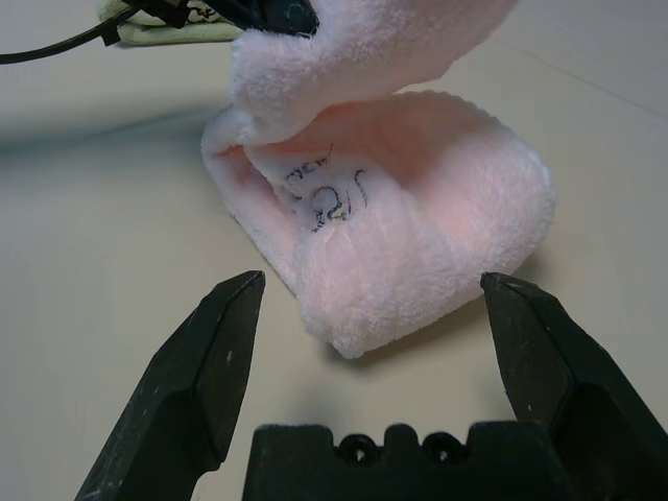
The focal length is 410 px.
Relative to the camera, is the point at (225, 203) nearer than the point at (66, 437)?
No.
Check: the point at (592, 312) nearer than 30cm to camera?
Yes.
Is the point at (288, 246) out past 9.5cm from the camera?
Yes.
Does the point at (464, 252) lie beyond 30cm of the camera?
No.
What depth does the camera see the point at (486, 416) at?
17.1cm.
